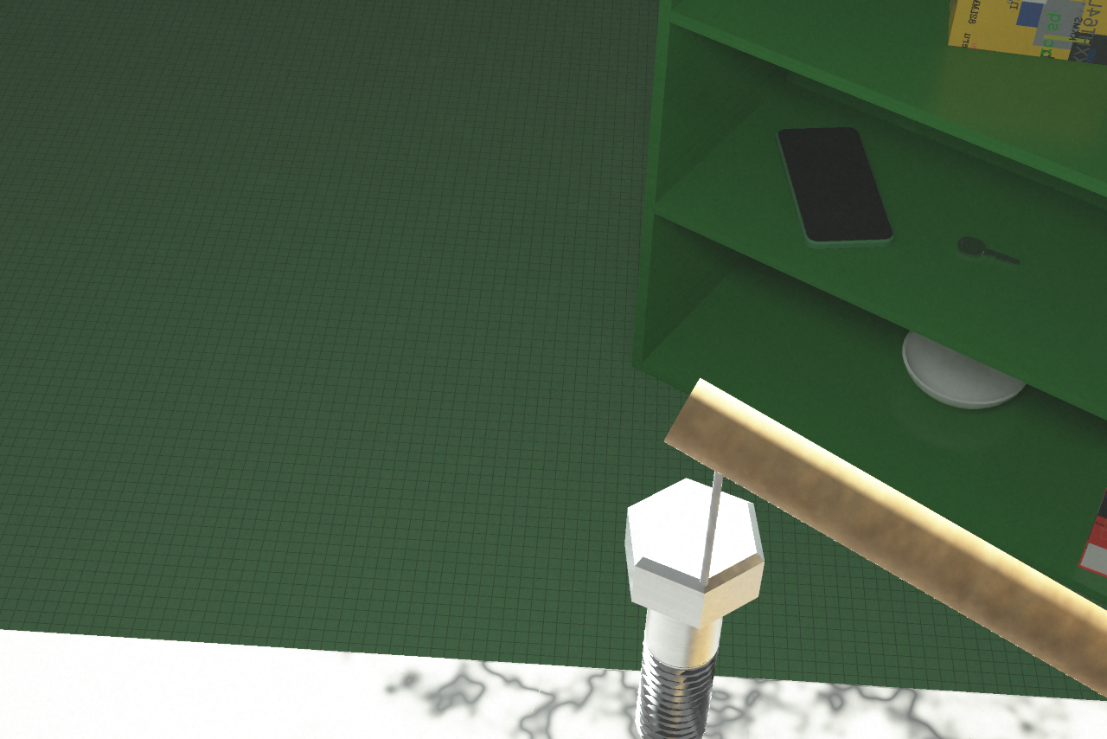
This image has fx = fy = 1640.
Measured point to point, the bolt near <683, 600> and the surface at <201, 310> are 130.7 cm apart.
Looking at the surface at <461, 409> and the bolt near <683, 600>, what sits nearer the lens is the bolt near <683, 600>.
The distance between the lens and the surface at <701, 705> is 35.0 cm.
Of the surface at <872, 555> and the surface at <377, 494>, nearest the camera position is the surface at <872, 555>.
